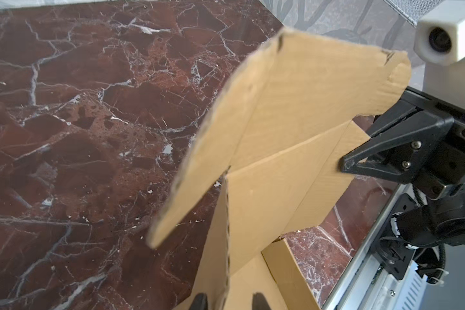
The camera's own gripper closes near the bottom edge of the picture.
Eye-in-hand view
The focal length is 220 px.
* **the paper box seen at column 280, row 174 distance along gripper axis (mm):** 74
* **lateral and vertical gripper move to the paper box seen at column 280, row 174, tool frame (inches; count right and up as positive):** [1.4, 1.0]
